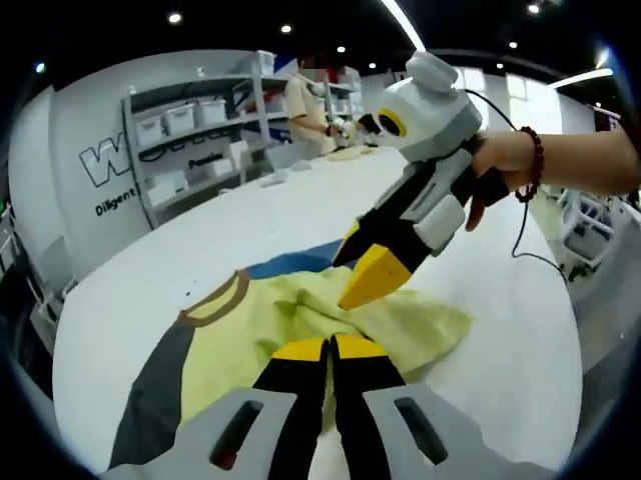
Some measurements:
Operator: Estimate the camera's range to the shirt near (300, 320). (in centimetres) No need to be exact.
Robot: 24 centimeters
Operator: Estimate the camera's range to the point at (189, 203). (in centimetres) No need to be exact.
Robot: 206 centimeters
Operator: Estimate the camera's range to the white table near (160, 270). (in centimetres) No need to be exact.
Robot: 39 centimeters
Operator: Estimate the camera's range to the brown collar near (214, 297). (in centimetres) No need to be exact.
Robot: 29 centimeters
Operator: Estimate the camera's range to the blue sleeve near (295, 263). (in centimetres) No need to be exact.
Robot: 34 centimeters
